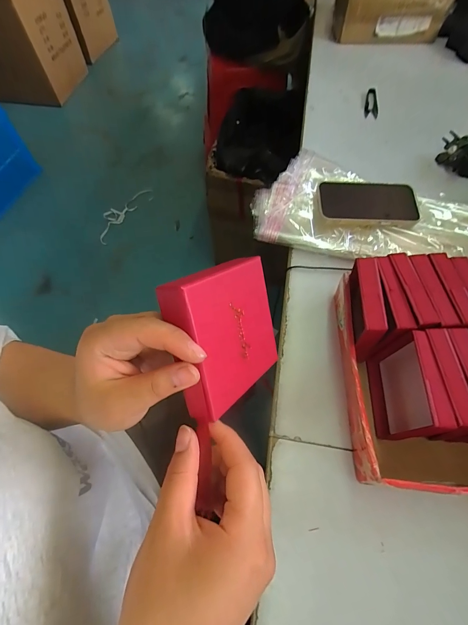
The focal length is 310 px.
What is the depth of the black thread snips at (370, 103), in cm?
65.6
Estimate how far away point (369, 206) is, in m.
0.454
